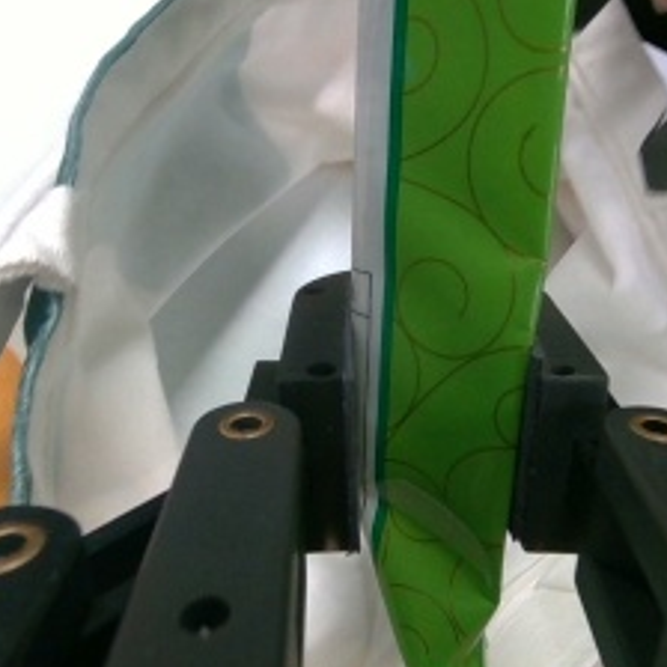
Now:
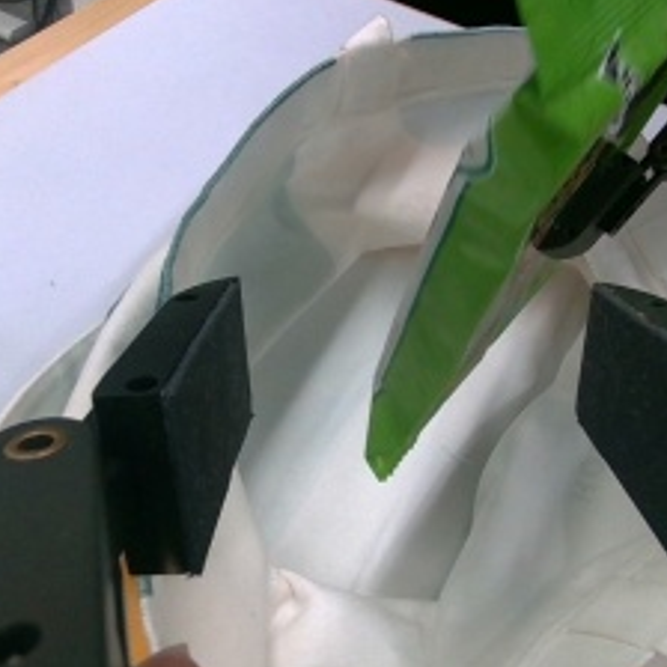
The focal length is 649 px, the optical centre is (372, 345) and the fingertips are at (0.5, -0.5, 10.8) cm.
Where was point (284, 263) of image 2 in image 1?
[232, 162]
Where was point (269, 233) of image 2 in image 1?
[216, 126]
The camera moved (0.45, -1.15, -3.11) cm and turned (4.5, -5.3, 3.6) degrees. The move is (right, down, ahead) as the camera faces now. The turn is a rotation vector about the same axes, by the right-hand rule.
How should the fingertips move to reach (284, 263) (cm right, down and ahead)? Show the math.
Match in image 1: (232, 162)
Lens distortion: small
With the camera's turn undone = (232, 162) rotated by (-4.5, 5.3, -3.6) degrees = (287, 225)
Shift in y = 225 - 263 = -38 px
Pixels from centre = 225 - 345 = -120 px
Depth = (focal length * move down - pixels from centre * move ahead) / shift = (649 * (-1.15) - (-120) * (-3.11)) / (-38) = (-746.35 - 373.2) / (-38) = -1119.55 / (-38) = 29.5 cm
Right of the camera = (x - centre x) * depth / focal length = (284 - 372) * 29.5 / 649 = -4.0 cm
Down from the camera = (y - centre y) * depth / focal length = (263 - 345) * 29.5 / 649 = -3.7 cm
From the fingertips = (right, down, depth) - fingertips = (-4.0, -3.7, 29.5) - (0.5, -0.5, 10.8) = (-4.5, -3.2, 18.7) cm
Between the fingers? no
